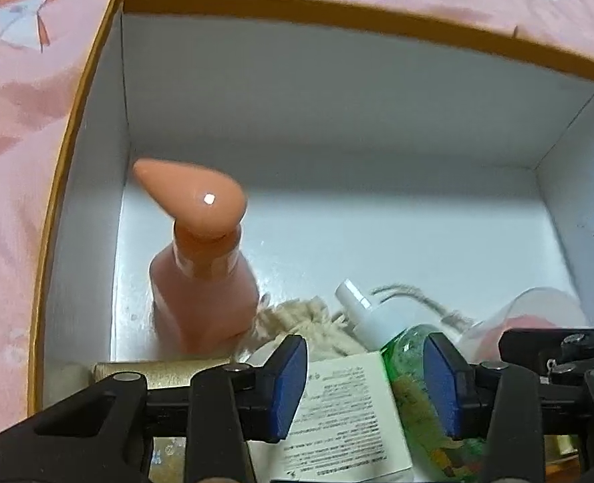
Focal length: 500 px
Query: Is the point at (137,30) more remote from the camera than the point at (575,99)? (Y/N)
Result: N.
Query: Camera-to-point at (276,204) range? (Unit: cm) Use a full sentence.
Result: The image puts the point at (276,204) at a depth of 29.3 cm.
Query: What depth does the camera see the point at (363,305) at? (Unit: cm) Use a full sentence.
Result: The camera depth at the point at (363,305) is 24.1 cm.
